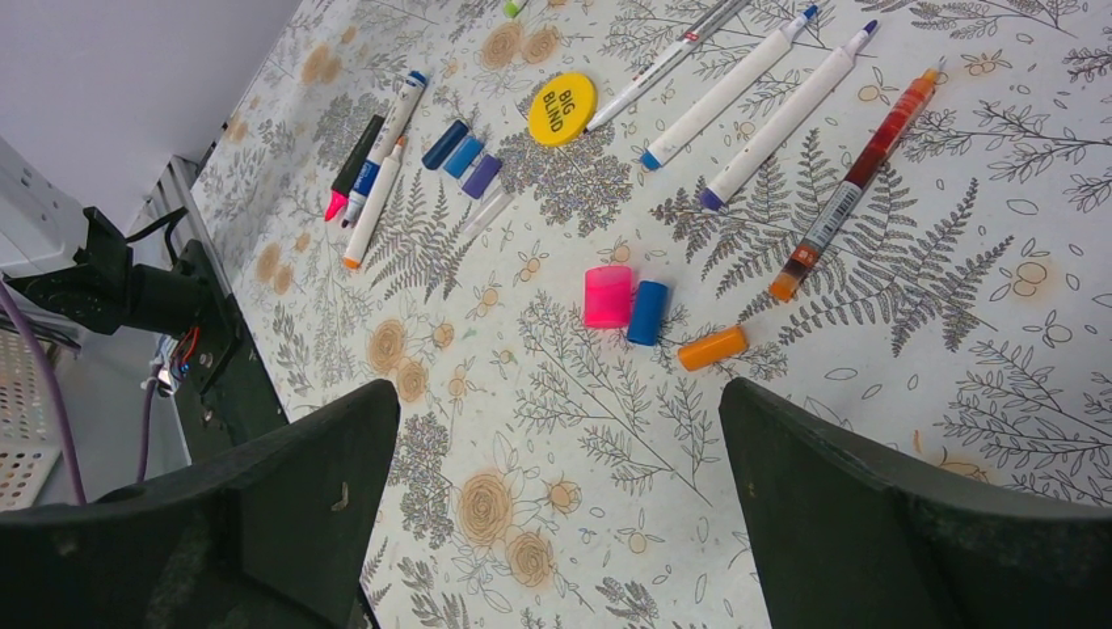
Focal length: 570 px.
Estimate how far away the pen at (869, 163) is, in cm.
24.8
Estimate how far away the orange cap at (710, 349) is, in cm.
25.6
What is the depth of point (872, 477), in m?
0.081
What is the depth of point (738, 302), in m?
0.270
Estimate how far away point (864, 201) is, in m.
0.249
